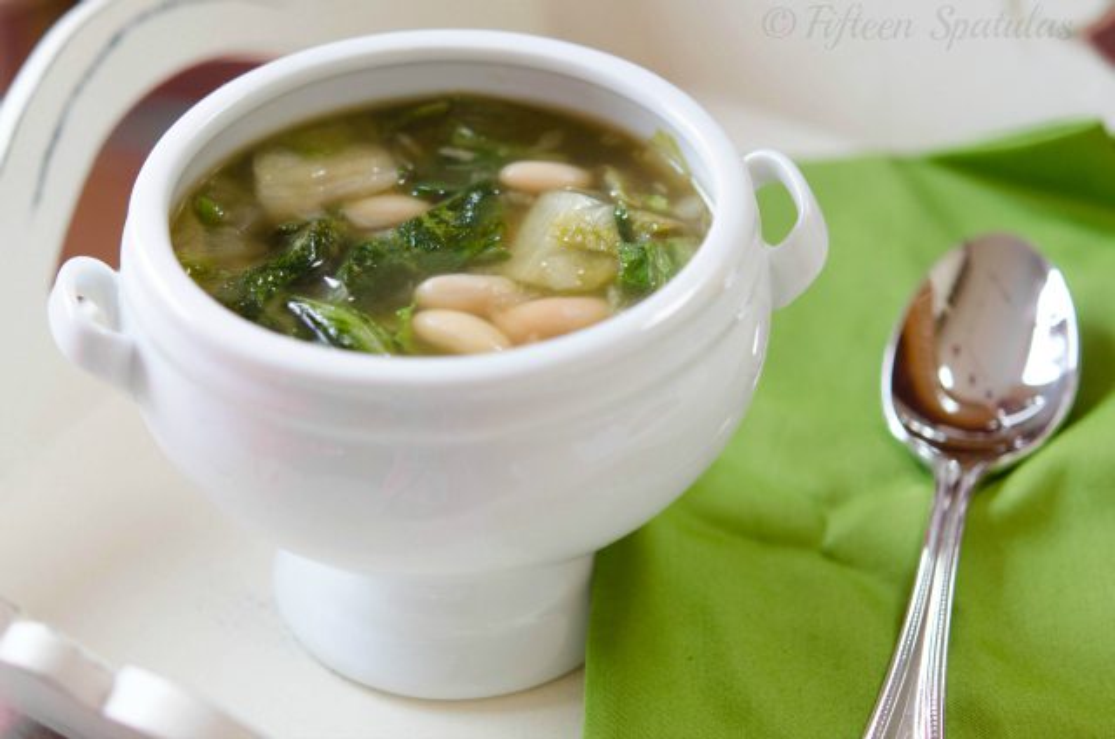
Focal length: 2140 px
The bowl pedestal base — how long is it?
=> Roughly 5.9 cm at its longest.
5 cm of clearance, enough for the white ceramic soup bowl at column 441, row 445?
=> No.
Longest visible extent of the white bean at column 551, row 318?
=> That's around 2.0 cm.
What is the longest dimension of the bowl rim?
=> It's about 11.1 cm long.
